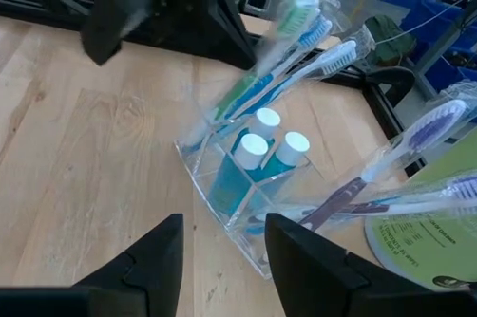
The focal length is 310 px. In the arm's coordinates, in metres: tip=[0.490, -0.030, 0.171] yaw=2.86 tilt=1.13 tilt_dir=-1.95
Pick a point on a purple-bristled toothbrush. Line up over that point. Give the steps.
Purple-bristled toothbrush: at (434, 123)
Going straight down, the gripper lands: below the picture
Gap right in the picture ≈ 0.109 m
Gap up in the picture ≈ 0.063 m
Picture right, in the arm's axes = (cos(yaw), sin(yaw)) = (cos(2.86), sin(2.86)) = (-0.961, 0.278)
Picture up, in the arm's axes = (-sin(yaw), cos(yaw)) = (-0.278, -0.961)
Move = gap right × picture right + gap up × picture up = 0.109 × (-0.961, 0.278) + 0.063 × (-0.278, -0.961) = (-0.122, -0.030) m
Goal = tip + move = (0.490, -0.030) + (-0.122, -0.030) = (0.368, -0.060) m
Length of the move = √((-0.122)² + (-0.030)²) = 0.126 m
Already lined up (within 0.02 m)? 0.126 ≥ 0.02, so no
